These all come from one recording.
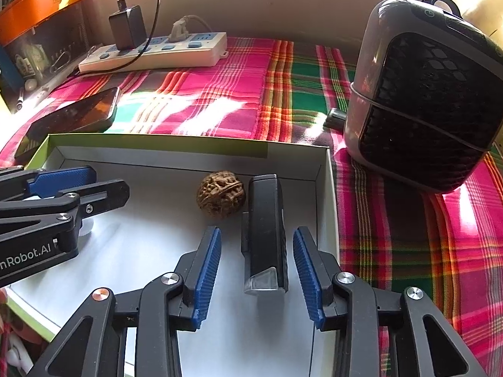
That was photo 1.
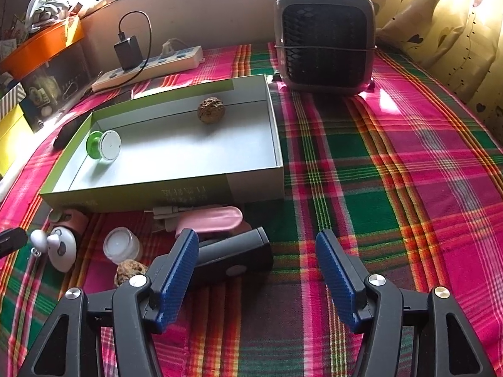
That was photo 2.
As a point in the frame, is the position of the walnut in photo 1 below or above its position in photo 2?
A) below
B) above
A
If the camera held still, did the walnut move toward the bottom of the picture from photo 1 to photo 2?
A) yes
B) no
B
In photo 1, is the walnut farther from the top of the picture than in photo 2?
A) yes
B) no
A
